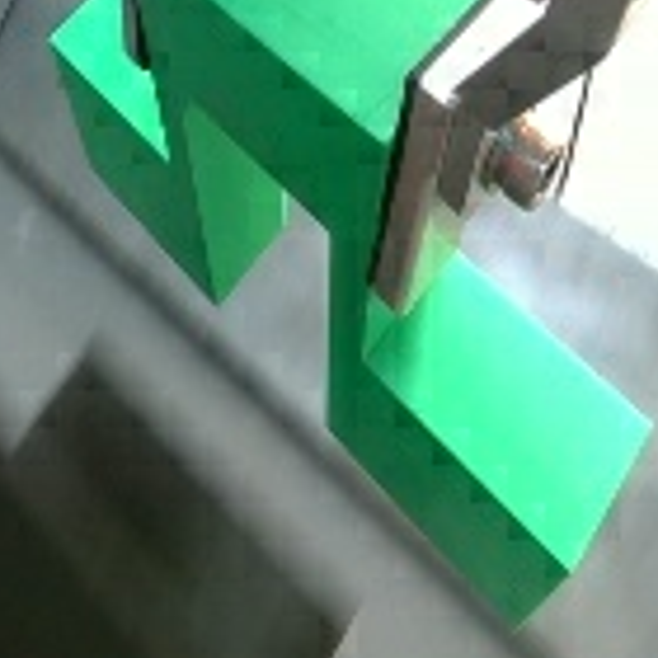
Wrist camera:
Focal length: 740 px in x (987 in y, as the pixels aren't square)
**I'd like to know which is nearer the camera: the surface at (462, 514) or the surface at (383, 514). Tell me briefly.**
The surface at (462, 514) is closer to the camera.

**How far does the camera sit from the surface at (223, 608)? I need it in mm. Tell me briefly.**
That's 229 mm.

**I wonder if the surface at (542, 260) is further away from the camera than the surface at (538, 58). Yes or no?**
Yes

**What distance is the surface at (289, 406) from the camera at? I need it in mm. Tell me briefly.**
Close to 406 mm.

